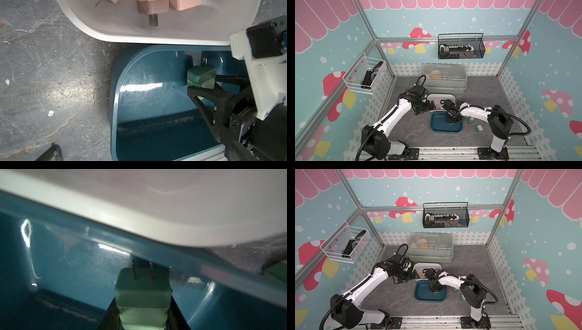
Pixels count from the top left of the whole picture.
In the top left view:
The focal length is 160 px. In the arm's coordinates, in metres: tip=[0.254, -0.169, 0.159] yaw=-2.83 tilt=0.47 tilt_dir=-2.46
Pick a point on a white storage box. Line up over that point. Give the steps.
White storage box: at (69, 8)
Spot straight below the gripper: (96, 75)
Error right in the image ≈ -0.027 m
Error up in the image ≈ 0.080 m
Image right, in the arm's axes = (cos(yaw), sin(yaw)) = (cos(-2.83), sin(-2.83)) = (-0.952, -0.307)
Image up, in the arm's axes = (-sin(yaw), cos(yaw)) = (0.307, -0.952)
Move = error right × image right + error up × image up = -0.027 × (-0.952, -0.307) + 0.080 × (0.307, -0.952) = (0.050, -0.068) m
Target = tip + move = (0.254, -0.169) + (0.050, -0.068) = (0.304, -0.237) m
Length of the move = √(0.050² + (-0.068)²) = 0.084 m
Already lined up (within 0.02 m)? 0.084 ≥ 0.02, so no
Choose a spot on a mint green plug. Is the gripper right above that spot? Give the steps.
Mint green plug: at (200, 74)
Spot straight below the gripper: (96, 75)
Error right in the image ≈ 0.150 m
Error up in the image ≈ -0.010 m
Image right, in the arm's axes = (cos(yaw), sin(yaw)) = (cos(-2.83), sin(-2.83)) = (-0.952, -0.307)
Image up, in the arm's axes = (-sin(yaw), cos(yaw)) = (0.307, -0.952)
Move = error right × image right + error up × image up = 0.150 × (-0.952, -0.307) + (-0.010) × (0.307, -0.952) = (-0.146, -0.037) m
Target = tip + move = (0.254, -0.169) + (-0.146, -0.037) = (0.108, -0.206) m
Length of the move = √((-0.146)² + (-0.037)²) = 0.151 m
Lined up (within 0.02 m)? 0.151 ≥ 0.02, so no
